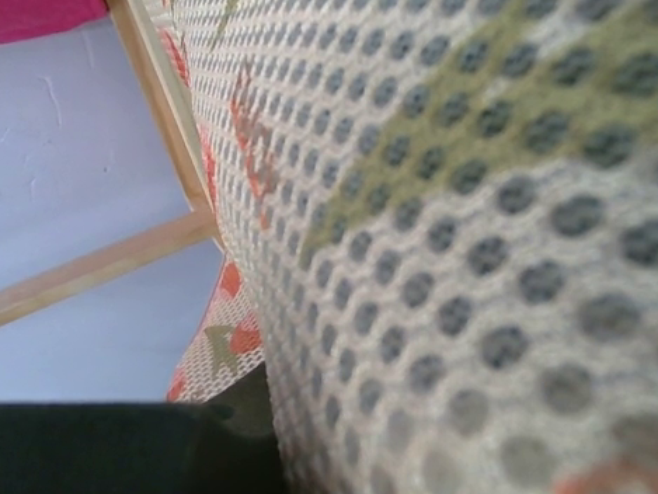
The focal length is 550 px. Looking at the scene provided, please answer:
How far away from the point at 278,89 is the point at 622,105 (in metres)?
0.049

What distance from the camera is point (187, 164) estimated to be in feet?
2.113

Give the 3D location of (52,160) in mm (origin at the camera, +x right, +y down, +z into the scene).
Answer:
(-323, -101, 662)

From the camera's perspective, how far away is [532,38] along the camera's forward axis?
0.144 feet

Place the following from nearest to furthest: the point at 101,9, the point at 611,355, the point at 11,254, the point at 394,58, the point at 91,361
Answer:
the point at 611,355, the point at 394,58, the point at 101,9, the point at 11,254, the point at 91,361

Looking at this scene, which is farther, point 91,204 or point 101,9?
point 91,204

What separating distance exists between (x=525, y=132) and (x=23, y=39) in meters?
0.654

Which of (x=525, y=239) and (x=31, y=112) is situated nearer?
(x=525, y=239)

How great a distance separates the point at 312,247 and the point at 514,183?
2.7cm

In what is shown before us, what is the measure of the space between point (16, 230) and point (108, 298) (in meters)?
0.137

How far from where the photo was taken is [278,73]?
0.077 metres

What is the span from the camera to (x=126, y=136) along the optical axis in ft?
2.236

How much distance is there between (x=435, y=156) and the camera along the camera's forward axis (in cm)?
5.0

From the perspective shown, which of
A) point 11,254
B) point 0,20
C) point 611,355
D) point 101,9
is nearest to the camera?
point 611,355

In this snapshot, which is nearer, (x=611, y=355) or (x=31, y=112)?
(x=611, y=355)

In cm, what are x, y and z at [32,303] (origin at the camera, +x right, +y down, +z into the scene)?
(-28.0, 5.4, 53.9)

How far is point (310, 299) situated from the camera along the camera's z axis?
0.063 meters

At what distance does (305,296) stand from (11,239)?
71.6 cm

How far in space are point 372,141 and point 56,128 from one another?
68.5 centimetres

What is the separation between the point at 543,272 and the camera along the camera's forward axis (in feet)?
0.129

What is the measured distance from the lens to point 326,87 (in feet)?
0.216

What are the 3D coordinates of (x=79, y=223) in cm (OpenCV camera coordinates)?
(-30.7, -2.9, 69.8)

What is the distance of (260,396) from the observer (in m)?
0.083
